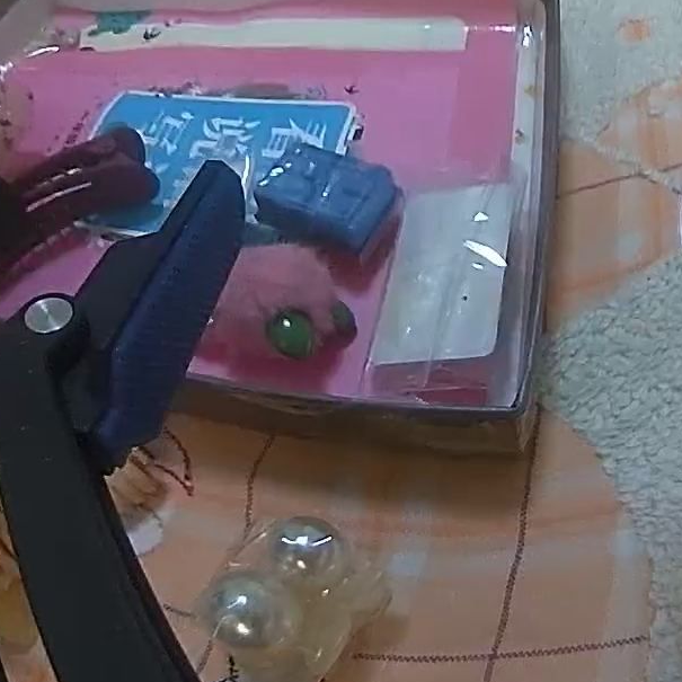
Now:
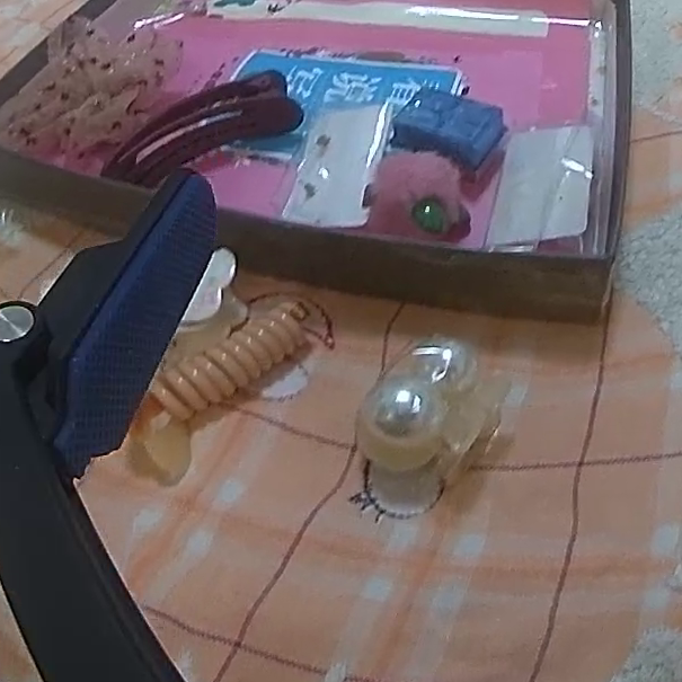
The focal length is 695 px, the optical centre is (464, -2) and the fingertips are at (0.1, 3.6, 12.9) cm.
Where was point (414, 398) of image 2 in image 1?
[257, 604]
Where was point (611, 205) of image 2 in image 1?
[533, 296]
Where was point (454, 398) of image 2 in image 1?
[314, 597]
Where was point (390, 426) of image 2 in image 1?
[231, 633]
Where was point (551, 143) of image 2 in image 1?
[458, 211]
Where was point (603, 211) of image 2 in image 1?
[523, 307]
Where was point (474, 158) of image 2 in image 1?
[353, 240]
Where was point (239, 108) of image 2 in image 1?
[87, 179]
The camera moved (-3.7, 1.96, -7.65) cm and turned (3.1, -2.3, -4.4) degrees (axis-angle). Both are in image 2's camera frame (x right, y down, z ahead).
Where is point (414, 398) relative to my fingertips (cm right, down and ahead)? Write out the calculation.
Same point in image 1: (257, 604)
Lens distortion: too large to triangulate
Estimated depth ≈ 17.3 cm
Right of the camera ≈ -1.4 cm
Down from the camera ≈ 11.4 cm
From the fingertips = (right, down, depth) − fingertips = (-1.4, 11.4, 17.3) − (0.1, 3.6, 12.9) = (-1.5, 7.8, 4.4) cm
If I closed now, would that point be between the fingertips? no
